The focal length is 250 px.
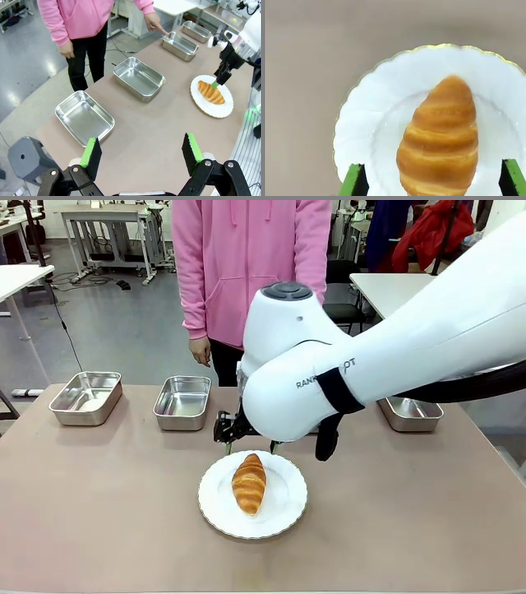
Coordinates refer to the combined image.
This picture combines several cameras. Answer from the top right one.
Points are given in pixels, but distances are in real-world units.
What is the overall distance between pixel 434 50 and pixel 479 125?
0.252ft

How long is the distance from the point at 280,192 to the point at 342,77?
0.20 meters

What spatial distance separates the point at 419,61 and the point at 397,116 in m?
0.05

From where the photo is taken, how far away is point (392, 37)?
21.6cm

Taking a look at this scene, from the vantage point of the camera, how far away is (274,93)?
0.26 m

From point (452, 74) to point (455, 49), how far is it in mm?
21

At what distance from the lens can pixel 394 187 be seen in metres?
0.24

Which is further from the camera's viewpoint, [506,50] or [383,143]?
[383,143]

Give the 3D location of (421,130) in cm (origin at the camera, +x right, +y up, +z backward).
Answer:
(2.1, -2.5, -19.3)

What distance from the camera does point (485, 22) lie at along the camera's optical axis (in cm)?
19.2

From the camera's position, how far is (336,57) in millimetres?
233

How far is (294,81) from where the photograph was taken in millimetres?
252

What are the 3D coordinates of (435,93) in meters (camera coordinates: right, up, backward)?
(0.031, 0.003, -0.189)

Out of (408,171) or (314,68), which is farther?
(314,68)

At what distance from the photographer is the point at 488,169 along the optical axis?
214mm

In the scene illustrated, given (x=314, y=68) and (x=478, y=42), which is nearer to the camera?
(x=478, y=42)

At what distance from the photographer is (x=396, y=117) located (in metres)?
0.22
